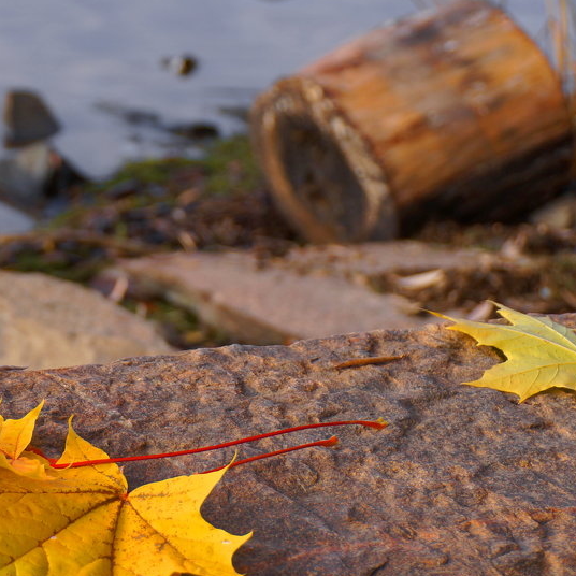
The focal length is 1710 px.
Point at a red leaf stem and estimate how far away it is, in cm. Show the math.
Position in the image: (217, 445)
Endpoints: (55, 469), (383, 419)
Size in the image = sqrt((383 - 55)^2 + (469 - 419)^2) = 332 px
Actual size: about 10.9 cm
Distance from the camera = focal length * actual size / size in the image = 1710 * 10.9 / 332 = 56.1 cm
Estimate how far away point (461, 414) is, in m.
0.572
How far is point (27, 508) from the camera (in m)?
0.507
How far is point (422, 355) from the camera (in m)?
0.597
